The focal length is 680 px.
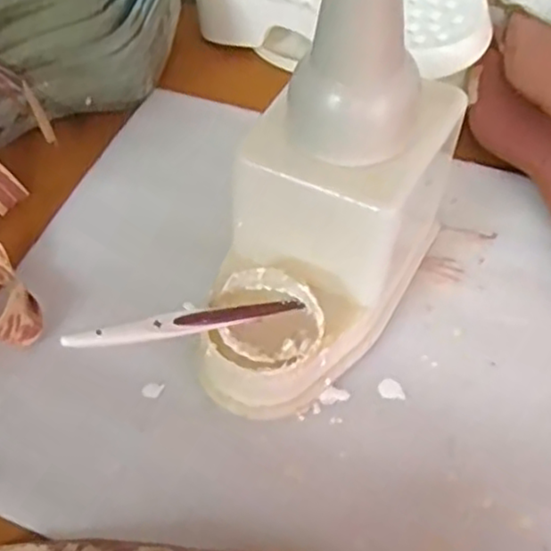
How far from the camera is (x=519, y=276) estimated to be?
469 millimetres

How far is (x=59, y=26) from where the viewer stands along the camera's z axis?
54.8 centimetres

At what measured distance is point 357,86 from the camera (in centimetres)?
35.8

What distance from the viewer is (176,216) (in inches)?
22.08

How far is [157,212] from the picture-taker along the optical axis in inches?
21.72

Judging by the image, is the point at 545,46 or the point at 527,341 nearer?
the point at 527,341

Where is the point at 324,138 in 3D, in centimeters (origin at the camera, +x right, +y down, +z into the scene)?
(2.4, -7.1, 37.5)

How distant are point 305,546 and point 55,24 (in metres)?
0.44

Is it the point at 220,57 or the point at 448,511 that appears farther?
the point at 220,57

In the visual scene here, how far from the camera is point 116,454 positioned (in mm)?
383

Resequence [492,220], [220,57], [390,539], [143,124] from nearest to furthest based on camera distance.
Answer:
[390,539], [492,220], [143,124], [220,57]

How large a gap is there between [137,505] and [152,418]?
53 millimetres

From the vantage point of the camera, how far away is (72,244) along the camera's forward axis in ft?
1.65

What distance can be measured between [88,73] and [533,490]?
17.00 inches

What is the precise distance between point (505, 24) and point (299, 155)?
1.005ft

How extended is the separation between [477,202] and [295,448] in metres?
0.23

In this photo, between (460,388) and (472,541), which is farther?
(460,388)

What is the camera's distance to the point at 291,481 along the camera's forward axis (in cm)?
37.4

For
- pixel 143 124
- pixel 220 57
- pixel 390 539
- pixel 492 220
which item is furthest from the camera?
pixel 220 57

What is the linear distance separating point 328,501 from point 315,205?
0.16 m

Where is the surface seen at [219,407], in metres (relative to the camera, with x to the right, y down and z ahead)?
(-0.034, 0.079, 0.397)

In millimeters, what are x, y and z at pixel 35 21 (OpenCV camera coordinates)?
(-195, -201, 552)

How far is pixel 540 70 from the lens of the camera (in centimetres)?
56.1
